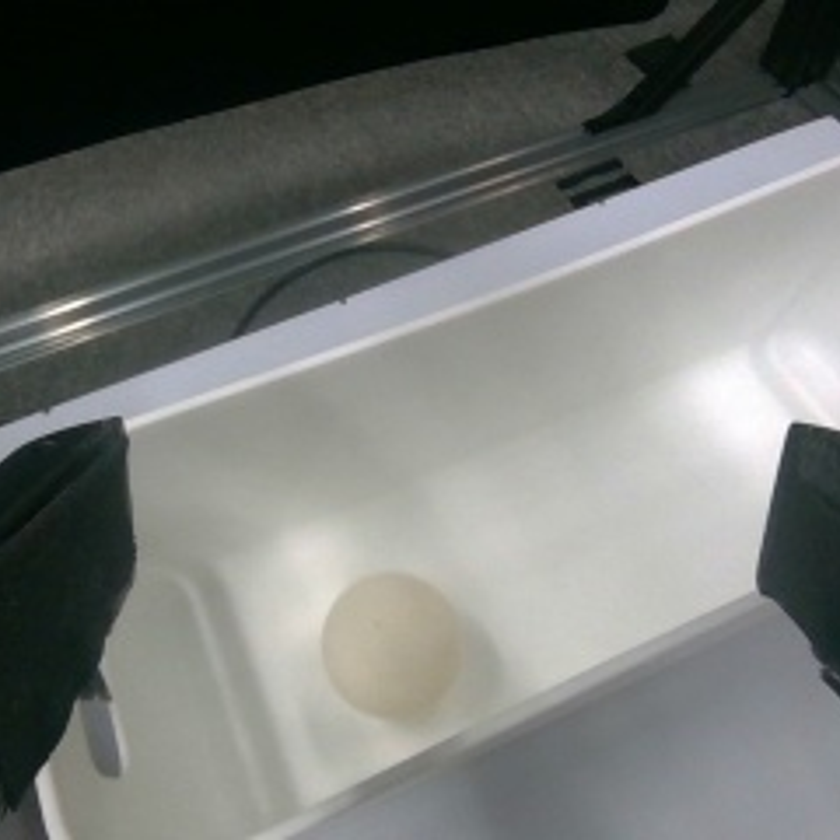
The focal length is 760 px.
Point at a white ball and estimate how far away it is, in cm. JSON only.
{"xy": [390, 642], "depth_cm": 22.0}
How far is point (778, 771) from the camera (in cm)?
22.1
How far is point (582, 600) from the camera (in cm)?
24.7
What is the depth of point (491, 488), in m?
0.27
